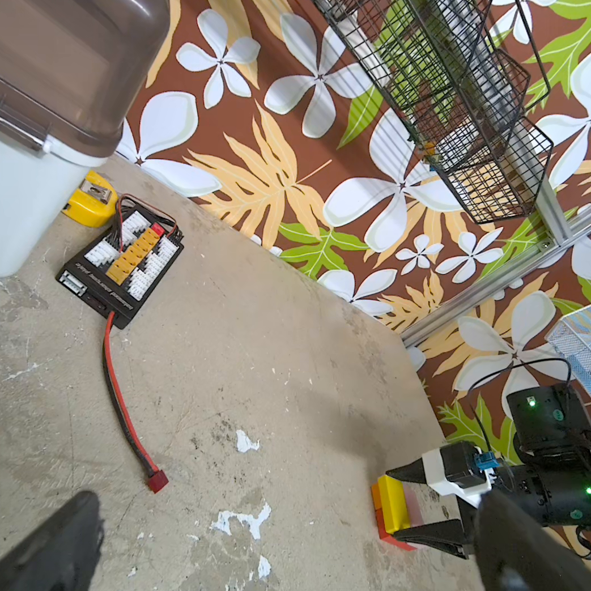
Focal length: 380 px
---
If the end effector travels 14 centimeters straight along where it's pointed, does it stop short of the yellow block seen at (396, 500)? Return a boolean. true
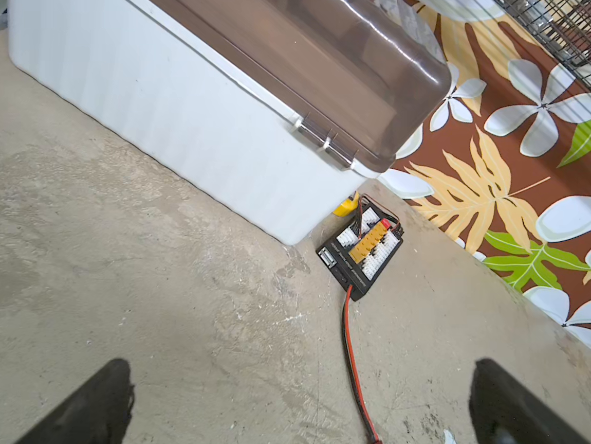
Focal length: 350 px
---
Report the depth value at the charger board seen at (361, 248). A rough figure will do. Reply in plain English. The camera's distance to the charger board seen at (361, 248) comes out to 40 centimeters.
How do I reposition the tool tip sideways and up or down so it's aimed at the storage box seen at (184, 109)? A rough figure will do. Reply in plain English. To center the storage box seen at (184, 109) on the tool axis, the gripper moves 9 centimeters to the left and 1 centimeter up.
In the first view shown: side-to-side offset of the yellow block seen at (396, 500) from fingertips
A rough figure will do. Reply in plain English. To line the gripper up with the yellow block seen at (396, 500), it needs to move 13 centimeters to the right.
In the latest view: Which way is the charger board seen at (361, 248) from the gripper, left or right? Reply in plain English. To line up with the charger board seen at (361, 248), the gripper must shift right.
